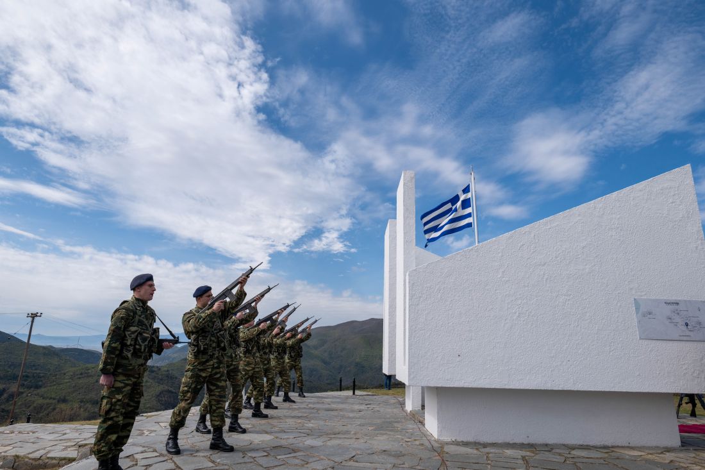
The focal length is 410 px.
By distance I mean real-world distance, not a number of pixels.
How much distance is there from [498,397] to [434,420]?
1.15 metres

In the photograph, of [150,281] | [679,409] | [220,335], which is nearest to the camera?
[150,281]

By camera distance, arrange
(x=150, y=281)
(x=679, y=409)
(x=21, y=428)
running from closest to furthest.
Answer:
(x=150, y=281)
(x=21, y=428)
(x=679, y=409)

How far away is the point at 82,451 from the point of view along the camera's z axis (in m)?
5.66

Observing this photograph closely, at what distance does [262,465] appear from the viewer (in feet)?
16.3

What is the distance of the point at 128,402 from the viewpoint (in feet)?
15.0

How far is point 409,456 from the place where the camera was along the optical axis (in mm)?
5586

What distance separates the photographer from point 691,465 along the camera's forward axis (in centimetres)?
544

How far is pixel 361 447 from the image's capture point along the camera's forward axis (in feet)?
20.0

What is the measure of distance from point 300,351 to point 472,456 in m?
8.96

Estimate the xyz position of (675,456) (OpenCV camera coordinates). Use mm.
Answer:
(4752, 3256, 6004)

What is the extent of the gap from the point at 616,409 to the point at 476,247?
3526mm

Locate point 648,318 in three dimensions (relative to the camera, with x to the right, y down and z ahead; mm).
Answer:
(4792, 1350, 6605)

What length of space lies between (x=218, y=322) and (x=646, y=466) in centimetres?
623

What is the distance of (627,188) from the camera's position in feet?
23.2

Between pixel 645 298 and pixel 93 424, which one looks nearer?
pixel 645 298

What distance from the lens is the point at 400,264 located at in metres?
9.28

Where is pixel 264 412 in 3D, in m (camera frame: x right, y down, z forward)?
(-2.08, 4.18, 9.60)

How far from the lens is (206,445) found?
5930mm

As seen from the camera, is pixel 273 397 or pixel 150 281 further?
pixel 273 397

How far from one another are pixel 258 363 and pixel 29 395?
56281 millimetres

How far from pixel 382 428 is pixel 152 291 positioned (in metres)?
5.10

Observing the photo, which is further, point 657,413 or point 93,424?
point 93,424
